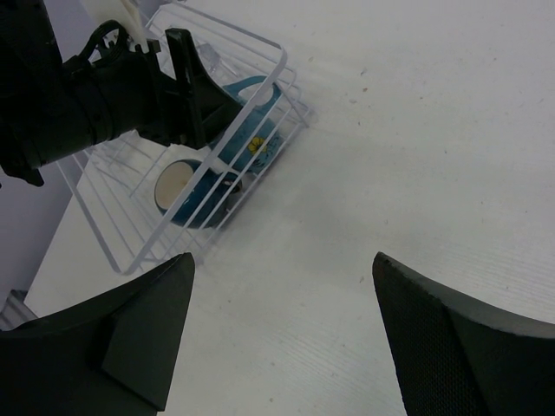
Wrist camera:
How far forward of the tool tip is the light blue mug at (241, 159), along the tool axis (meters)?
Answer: 0.227
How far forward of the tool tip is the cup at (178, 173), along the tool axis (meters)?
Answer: 0.218
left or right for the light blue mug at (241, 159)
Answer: left
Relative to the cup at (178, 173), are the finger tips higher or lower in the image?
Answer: lower
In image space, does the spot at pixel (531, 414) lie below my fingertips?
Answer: yes
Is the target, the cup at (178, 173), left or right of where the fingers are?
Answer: left
